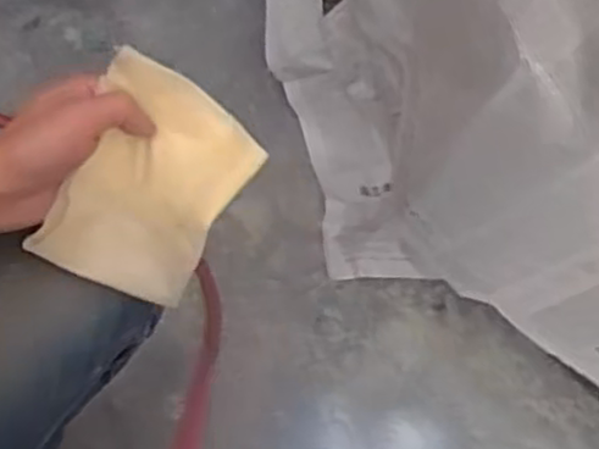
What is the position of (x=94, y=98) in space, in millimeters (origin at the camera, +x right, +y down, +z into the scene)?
(-119, -73, 500)

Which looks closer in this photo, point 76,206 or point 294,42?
point 76,206

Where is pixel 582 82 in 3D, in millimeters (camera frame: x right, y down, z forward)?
(171, -86, 507)

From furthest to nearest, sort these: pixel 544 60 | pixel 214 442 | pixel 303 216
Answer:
pixel 303 216 > pixel 214 442 > pixel 544 60

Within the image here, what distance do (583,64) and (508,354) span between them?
485mm

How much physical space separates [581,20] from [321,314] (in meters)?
0.518

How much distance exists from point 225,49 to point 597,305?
57.4 centimetres

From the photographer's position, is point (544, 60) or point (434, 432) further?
point (434, 432)

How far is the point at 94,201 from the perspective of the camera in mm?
523

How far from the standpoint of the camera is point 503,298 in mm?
738

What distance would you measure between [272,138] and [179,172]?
49.6cm

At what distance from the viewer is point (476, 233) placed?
2.176ft

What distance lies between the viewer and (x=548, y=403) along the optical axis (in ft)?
2.952

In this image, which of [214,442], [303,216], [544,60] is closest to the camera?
[544,60]

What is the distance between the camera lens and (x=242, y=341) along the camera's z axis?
0.925 metres

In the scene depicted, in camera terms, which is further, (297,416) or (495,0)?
(297,416)

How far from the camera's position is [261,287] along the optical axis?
3.122 ft

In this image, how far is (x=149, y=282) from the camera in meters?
0.551

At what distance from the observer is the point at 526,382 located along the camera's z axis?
0.907m

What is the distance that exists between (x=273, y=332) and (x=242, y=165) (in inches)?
17.34

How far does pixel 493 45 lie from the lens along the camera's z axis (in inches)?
21.85

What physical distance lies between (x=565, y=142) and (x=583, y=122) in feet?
0.081

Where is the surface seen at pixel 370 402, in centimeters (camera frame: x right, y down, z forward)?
(7.5, 18.9, 90.3)
